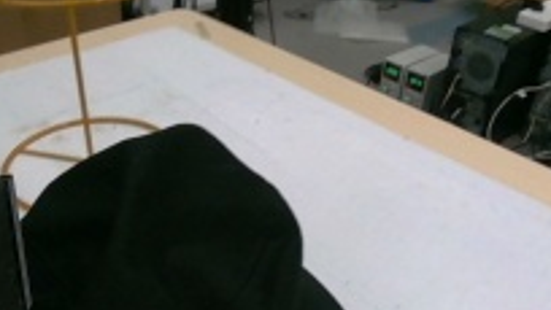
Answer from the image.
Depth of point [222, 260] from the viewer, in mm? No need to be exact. ~260 millimeters
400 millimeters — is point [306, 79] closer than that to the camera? Nope
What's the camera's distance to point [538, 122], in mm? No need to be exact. ~1841 millimeters
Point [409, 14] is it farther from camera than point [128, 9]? Yep
